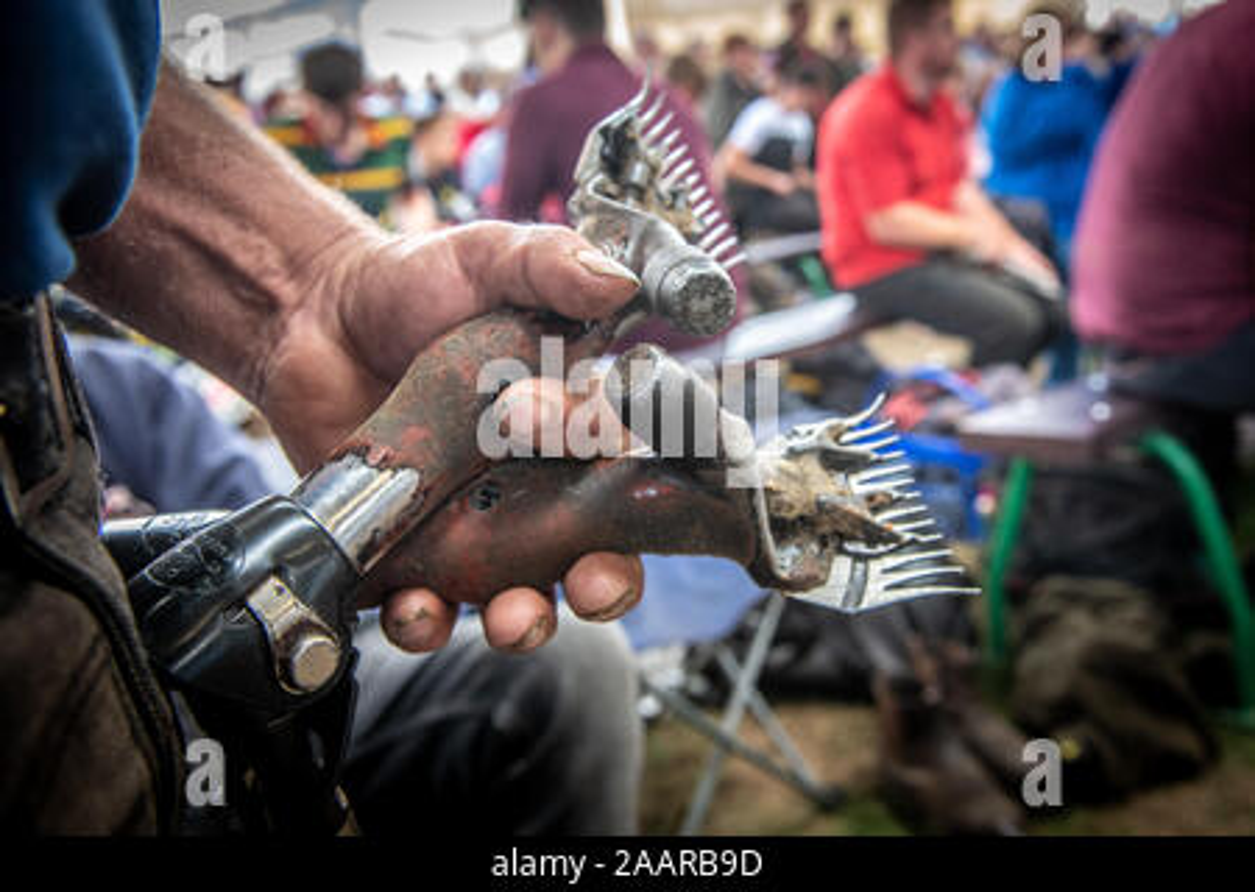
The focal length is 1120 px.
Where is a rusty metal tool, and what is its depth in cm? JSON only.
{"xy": [475, 508], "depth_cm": 44.3}
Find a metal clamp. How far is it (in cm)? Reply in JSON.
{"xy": [294, 639], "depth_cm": 36.7}
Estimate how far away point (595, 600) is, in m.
0.447
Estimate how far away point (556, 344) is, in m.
0.448
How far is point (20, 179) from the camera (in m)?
0.308
